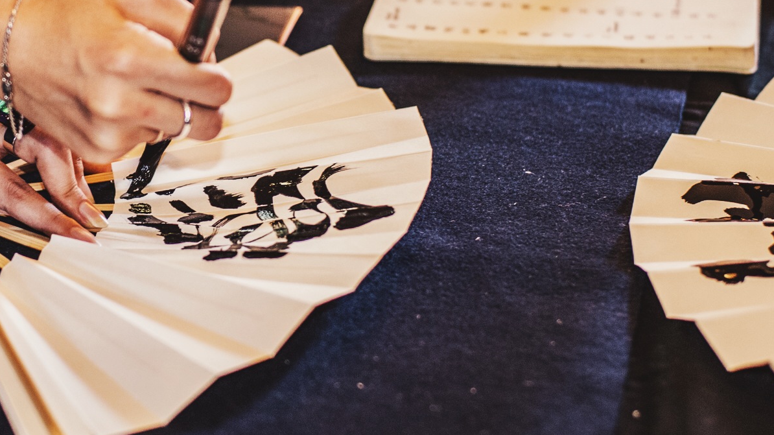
> What's nearer the camera in this picture, the notebook page located at (562, 10) or the calligraphy brush located at (191, 50)?
the calligraphy brush
> Length of the straight line joining the calligraphy brush located at (191, 50) and the notebook page located at (562, 10) in m?
0.318m
